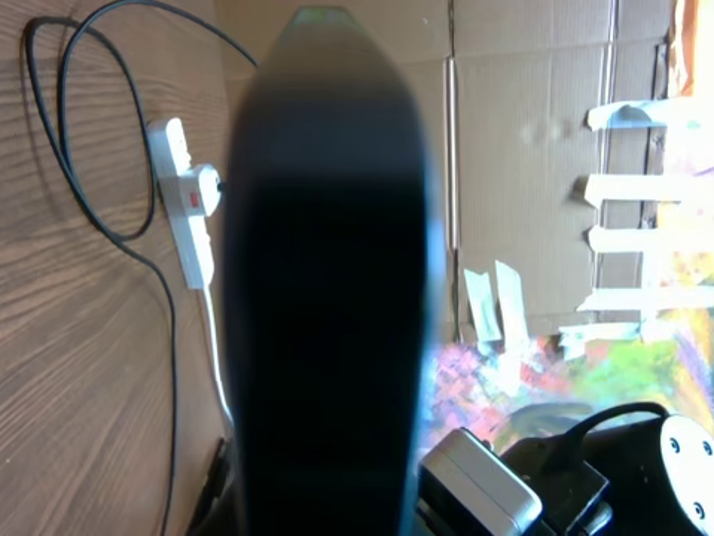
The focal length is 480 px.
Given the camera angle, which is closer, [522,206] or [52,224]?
[52,224]

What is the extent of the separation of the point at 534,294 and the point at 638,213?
268 mm

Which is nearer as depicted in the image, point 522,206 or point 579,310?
point 522,206

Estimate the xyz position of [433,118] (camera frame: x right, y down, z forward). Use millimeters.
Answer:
(150, -296, 969)

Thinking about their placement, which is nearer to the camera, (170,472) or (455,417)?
(170,472)

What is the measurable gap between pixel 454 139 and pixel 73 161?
0.773 m

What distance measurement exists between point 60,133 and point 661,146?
3.533ft

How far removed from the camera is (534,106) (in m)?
0.973

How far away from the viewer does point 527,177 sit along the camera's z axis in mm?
1016

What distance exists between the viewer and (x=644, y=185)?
3.391 ft

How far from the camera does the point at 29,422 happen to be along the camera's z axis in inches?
11.02

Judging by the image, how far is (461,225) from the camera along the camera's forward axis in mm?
1042

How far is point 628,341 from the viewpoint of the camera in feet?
3.789

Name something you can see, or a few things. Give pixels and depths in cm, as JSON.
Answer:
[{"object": "phone", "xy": [326, 268], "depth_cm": 4.6}, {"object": "socket", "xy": [188, 201], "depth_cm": 53.0}]

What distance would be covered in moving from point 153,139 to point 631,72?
0.907 metres

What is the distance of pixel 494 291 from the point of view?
1.096 m

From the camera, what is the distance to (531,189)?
1.025 meters

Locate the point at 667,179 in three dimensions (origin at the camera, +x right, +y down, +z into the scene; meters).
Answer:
(0.637, -0.183, 1.033)
